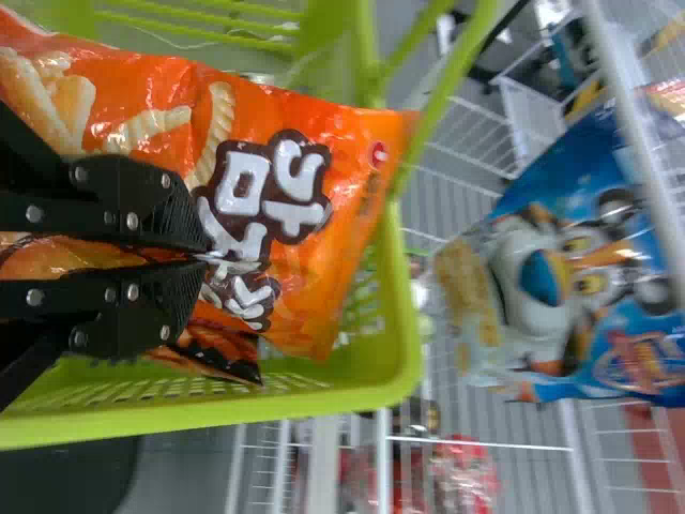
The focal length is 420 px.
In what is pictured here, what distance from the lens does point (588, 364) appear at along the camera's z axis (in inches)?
13.70

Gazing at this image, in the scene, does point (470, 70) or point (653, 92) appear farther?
point (470, 70)

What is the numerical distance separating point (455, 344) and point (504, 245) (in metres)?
0.121

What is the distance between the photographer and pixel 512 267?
41.1 cm

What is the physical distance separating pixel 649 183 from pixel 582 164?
0.192m

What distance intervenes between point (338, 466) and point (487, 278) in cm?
38.5

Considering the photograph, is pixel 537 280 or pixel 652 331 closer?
pixel 652 331

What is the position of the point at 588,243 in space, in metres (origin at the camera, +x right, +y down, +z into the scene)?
(0.213, -0.010, 0.370)

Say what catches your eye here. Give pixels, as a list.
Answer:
- basket (401, 353)

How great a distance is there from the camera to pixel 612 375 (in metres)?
0.336

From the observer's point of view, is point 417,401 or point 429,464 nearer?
point 429,464

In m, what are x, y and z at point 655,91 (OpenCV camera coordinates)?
(0.270, -0.143, 0.366)

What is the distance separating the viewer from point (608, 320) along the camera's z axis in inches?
13.58

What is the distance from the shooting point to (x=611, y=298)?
13.65 inches

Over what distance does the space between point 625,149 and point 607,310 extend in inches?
5.49

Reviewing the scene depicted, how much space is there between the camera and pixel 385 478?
35.8 centimetres

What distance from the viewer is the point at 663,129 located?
35.1cm

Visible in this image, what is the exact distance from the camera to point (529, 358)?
15.19 inches
